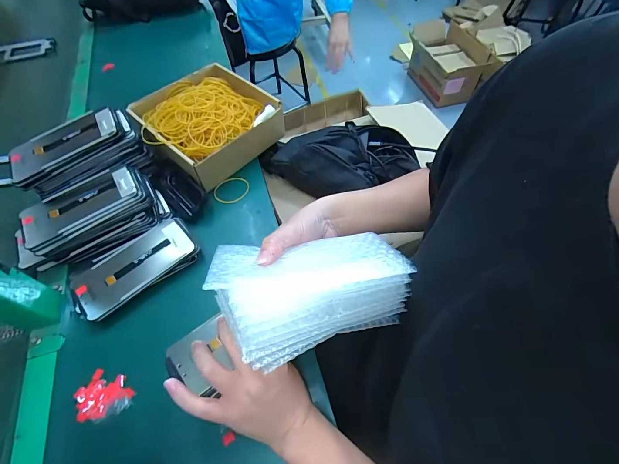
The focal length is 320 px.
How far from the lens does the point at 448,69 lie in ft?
5.730

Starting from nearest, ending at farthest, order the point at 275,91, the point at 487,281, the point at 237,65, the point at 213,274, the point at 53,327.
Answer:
the point at 487,281
the point at 213,274
the point at 53,327
the point at 237,65
the point at 275,91

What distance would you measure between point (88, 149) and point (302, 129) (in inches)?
35.00

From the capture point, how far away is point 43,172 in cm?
45.5

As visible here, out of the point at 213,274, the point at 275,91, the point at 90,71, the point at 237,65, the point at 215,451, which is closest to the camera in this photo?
the point at 213,274

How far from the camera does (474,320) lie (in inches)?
8.75

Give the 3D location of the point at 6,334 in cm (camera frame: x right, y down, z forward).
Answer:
(-40.6, 13.8, 43.1)

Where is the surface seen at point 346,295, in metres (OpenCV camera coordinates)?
(0.035, 0.060, 0.299)

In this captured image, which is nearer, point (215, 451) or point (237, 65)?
point (215, 451)

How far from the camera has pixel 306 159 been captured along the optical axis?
0.549 metres

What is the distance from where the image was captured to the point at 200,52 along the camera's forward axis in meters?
0.783

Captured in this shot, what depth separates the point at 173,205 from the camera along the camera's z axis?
20.05 inches

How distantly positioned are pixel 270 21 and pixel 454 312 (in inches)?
51.20

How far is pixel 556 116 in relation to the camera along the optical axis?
0.653 feet

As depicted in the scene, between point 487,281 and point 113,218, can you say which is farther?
point 113,218

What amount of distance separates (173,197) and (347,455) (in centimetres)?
43.1

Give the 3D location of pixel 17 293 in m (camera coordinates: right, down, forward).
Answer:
(-0.326, 0.068, 0.359)

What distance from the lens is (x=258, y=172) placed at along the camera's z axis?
1.871 feet

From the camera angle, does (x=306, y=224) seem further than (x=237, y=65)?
No

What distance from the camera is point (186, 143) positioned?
50.7cm

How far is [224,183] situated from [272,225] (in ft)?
0.388

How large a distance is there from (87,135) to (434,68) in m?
1.822

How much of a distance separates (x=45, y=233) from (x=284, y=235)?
1.123 ft
